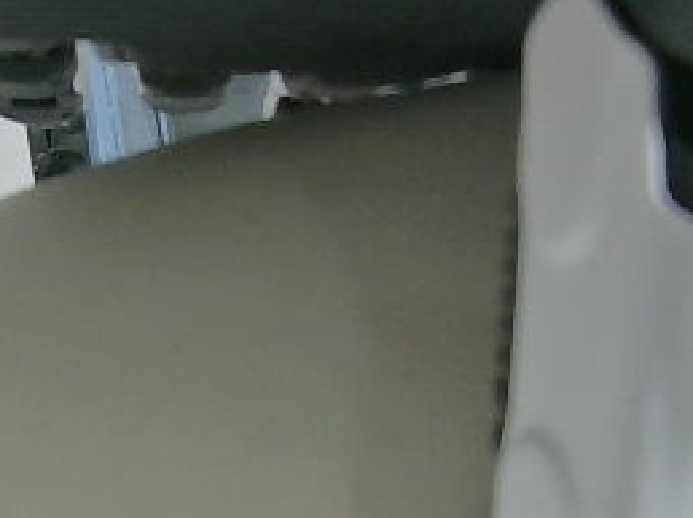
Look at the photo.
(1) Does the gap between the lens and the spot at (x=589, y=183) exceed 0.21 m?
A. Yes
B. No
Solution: B
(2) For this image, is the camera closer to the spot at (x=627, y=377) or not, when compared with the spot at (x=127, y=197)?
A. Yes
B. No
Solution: A
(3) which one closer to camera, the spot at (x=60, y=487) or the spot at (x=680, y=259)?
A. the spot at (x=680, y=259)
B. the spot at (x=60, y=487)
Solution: A
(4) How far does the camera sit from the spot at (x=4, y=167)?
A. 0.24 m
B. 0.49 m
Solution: B
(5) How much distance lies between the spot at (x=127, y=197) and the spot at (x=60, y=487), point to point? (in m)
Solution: 0.03 m
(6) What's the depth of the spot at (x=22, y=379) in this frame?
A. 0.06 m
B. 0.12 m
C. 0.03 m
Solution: B
